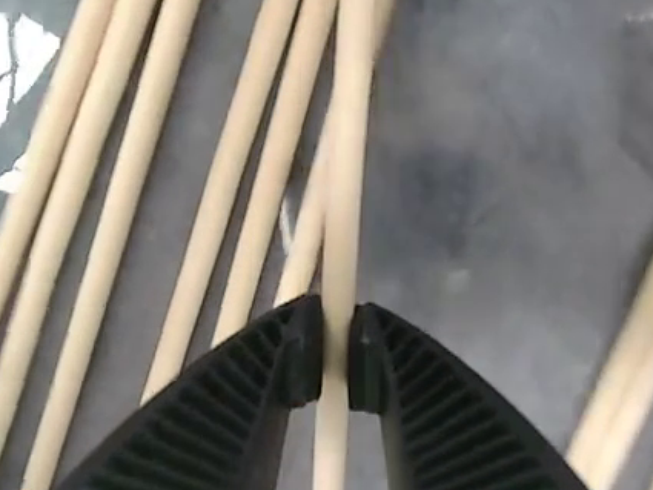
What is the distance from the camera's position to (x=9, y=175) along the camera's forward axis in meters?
0.141

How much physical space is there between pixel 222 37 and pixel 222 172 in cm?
2.5

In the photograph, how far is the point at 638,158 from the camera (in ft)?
0.424

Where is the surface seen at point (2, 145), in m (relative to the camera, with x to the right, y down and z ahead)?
(-0.062, -0.019, 0.139)

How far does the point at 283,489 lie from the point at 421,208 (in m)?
0.073

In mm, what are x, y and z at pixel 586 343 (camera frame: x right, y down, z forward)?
(55, 21, 143)

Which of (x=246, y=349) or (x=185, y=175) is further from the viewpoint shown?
(x=185, y=175)

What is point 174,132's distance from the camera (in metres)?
0.135

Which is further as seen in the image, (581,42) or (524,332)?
(524,332)

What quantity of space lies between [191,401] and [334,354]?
0.044 metres

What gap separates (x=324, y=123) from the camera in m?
0.132

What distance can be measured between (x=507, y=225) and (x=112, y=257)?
0.259 feet

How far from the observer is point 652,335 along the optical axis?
0.137 m

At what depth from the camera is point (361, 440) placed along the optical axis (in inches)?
6.11

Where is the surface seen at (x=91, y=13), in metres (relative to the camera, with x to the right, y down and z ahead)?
(-0.042, -0.042, 0.128)

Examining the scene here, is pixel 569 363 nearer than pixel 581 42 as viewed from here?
No

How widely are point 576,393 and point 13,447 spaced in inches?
4.90

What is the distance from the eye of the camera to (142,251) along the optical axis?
144mm

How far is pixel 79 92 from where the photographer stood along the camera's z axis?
0.438ft

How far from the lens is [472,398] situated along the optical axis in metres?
0.098

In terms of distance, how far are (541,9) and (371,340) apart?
0.067 metres
